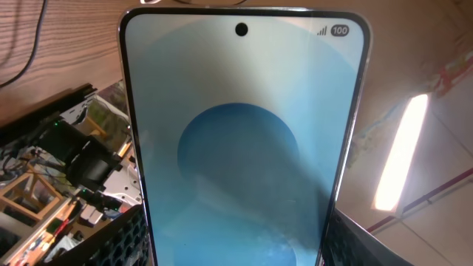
(1) For alignment with the phone at (240, 140), how should the TCP move across and up or down in its own frame? Answer in centimeters. Leave out the unit. Use signs: + is right and down.
Solution: +0.2, -3.6
(2) From this vantage point, how far off is the phone at (240, 140)? Answer in centimeters. Leave out the unit.
Solution: 7.8
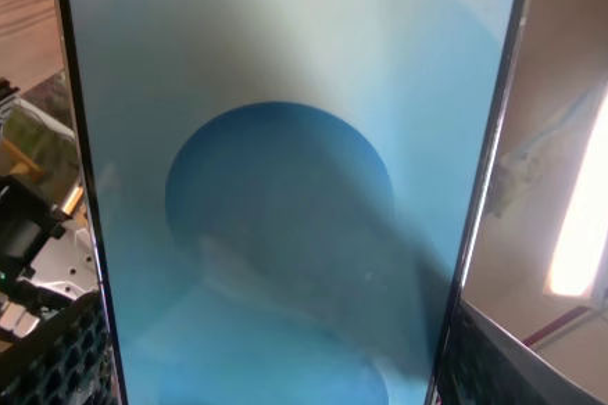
(3) For alignment with the phone at (276, 172), how should the TCP move across and up or down in its own frame? Answer in centimeters. Leave out the unit. Use signs: + is right and down.
Solution: +0.1, -3.7
(4) From this vantage point, how far off is the phone at (276, 172)? Answer in centimeters. Leave out the unit.
Solution: 7.6
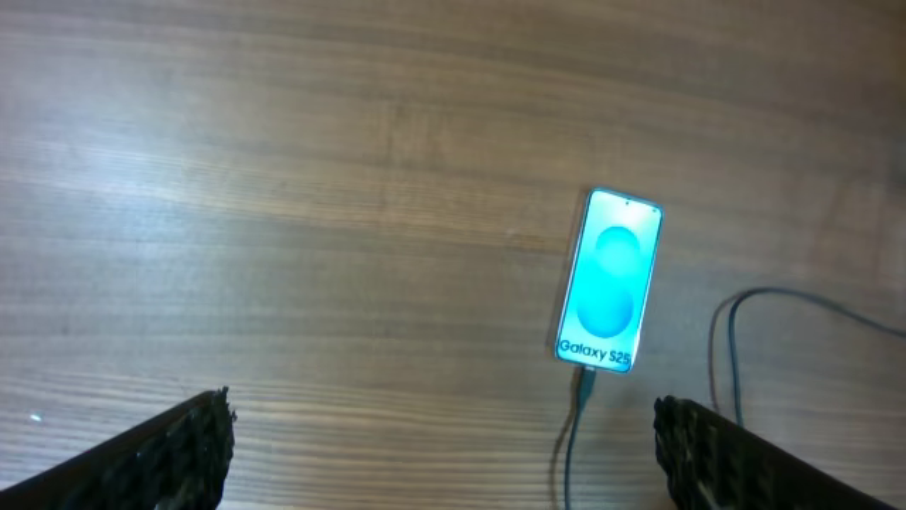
(5) From this vantage point, how far off is the phone at (609, 281)? Answer in centimeters. Leave out the unit.
Solution: 38.5
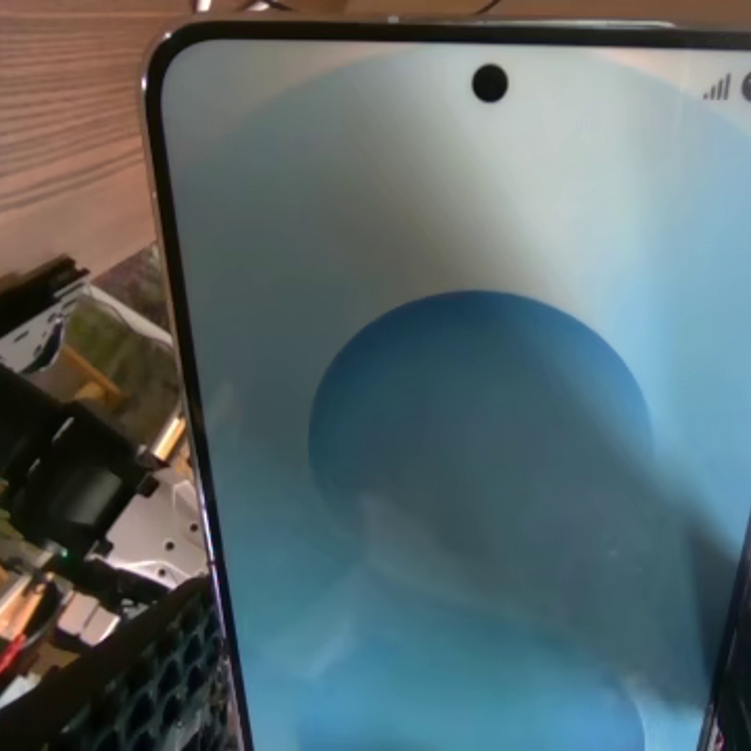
(6) From this vantage point, how far off is the phone at (476, 420)? Answer in centimeters. Leave out the unit.
Solution: 7.7
